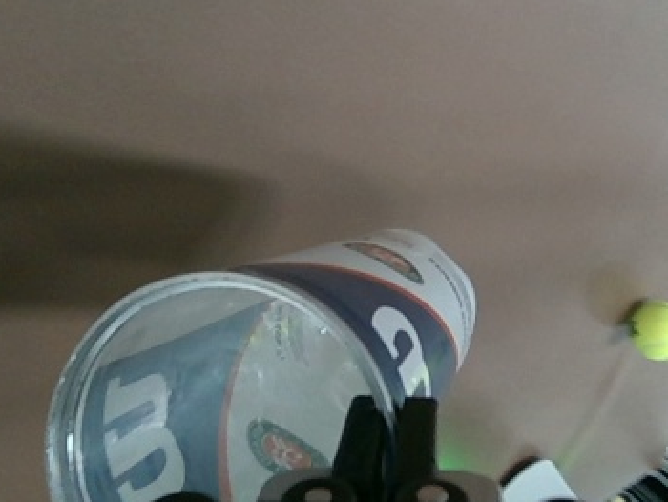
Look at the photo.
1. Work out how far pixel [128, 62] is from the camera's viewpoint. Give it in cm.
29.8
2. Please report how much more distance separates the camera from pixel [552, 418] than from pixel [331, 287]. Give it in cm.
68.2
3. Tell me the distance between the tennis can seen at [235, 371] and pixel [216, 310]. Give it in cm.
1.9
